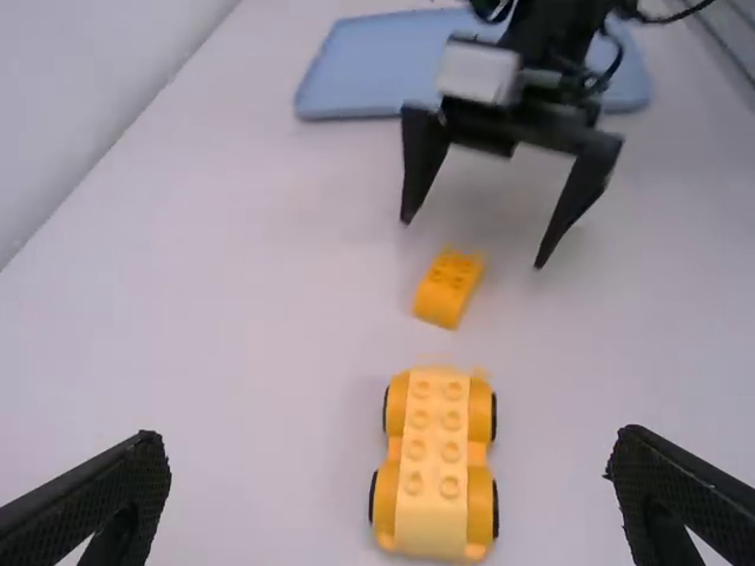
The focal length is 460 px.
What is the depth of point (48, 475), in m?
0.27
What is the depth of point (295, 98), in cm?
52.9
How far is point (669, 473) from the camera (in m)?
0.07
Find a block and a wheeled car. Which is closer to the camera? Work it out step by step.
Block: pixel (448, 287), depth ~ 30.5 cm
Wheeled car: pixel (433, 466), depth ~ 21.1 cm
Compare the depths: 21.1 < 30.5
Answer: wheeled car
